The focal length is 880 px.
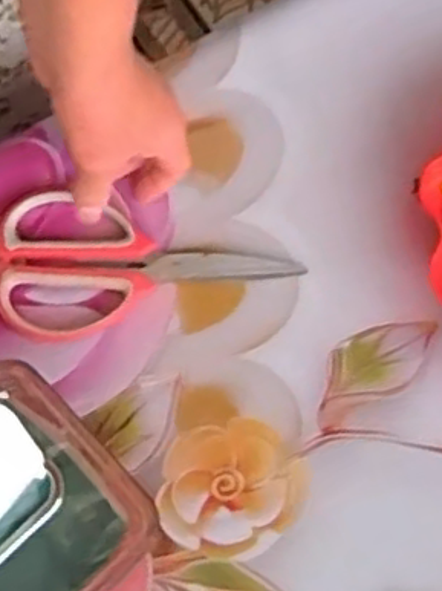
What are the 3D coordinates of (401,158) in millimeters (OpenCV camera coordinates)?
(116, -88, 574)

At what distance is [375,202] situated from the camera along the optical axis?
22.16 inches

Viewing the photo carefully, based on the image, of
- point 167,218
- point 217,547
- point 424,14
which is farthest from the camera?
point 424,14

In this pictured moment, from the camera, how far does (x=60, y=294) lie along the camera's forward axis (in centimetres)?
52.3

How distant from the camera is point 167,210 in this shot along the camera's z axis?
0.553 meters

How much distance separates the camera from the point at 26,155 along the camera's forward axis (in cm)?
55.5

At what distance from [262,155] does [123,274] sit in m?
0.122

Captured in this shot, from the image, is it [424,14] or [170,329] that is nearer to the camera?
[170,329]

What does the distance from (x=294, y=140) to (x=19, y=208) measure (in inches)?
7.17

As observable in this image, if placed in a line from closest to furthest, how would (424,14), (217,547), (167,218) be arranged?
(217,547) → (167,218) → (424,14)

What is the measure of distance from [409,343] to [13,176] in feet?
0.871

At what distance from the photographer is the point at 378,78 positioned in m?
0.589

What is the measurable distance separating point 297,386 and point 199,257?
98 mm

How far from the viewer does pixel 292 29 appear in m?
0.595

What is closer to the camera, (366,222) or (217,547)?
(217,547)

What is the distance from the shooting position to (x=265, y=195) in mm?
559

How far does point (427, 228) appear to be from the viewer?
55.2 centimetres

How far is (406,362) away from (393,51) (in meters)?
0.214

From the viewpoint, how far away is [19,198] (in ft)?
1.792

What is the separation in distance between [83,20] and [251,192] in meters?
0.202

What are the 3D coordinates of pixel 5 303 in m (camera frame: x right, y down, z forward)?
(-0.127, 0.005, 0.513)

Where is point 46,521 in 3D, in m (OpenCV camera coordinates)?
(-0.082, 0.106, 0.410)
